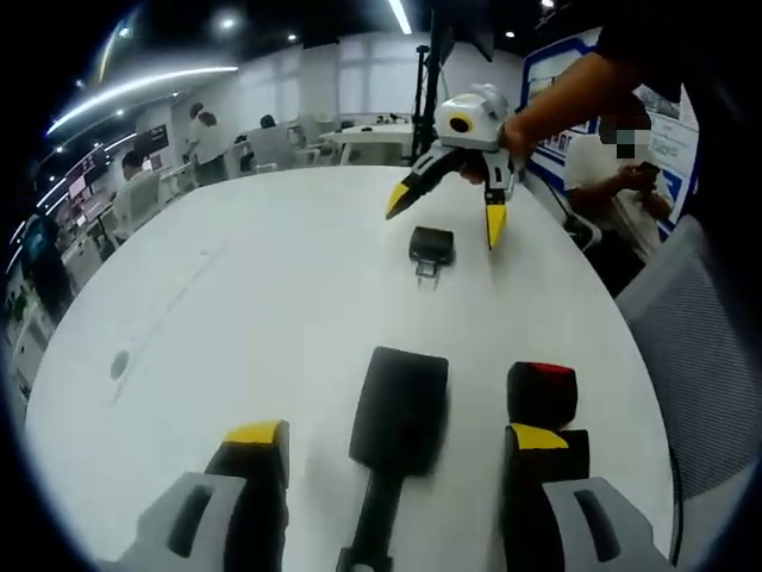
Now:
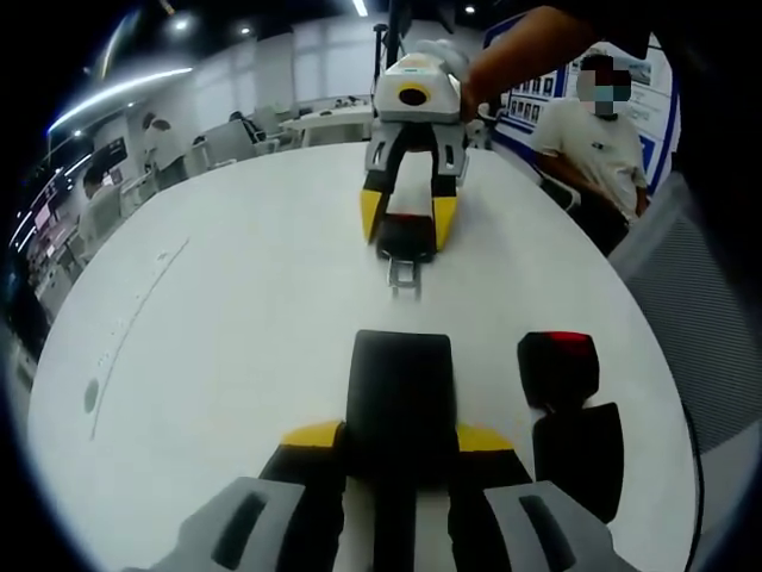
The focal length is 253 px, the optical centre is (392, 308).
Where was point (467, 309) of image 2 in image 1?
[471, 335]
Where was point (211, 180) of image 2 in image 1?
[251, 184]
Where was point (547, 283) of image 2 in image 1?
[550, 318]
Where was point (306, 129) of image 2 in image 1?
[347, 143]
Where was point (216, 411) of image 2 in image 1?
[241, 393]
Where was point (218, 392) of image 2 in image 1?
[245, 377]
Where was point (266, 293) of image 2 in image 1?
[298, 300]
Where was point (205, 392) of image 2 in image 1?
[233, 376]
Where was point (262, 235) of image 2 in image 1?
[298, 246]
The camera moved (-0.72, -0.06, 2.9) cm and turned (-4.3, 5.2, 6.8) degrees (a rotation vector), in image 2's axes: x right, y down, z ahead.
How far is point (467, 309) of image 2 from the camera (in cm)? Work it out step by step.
Match in image 1: (471, 335)
Lens distortion: small
Corrected for the turn = (471, 335) rotated by (4.3, -5.2, -6.8) degrees = (448, 308)
Shift in x = 448 - 467 = -19 px
Pixels from centre = 448 - 392 = 56 px
Depth = (focal length * move right - pixels from centre * move ahead) / shift = (253 * (-0.72) - 56 * 2.9) / (-19) = (-182.16 - 162.4) / (-19) = -344.56 / (-19) = 18.1 cm
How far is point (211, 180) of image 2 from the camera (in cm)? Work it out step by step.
Match in image 1: (251, 184)
Lens distortion: too large to triangulate
Depth by eye ~ 47.5 cm
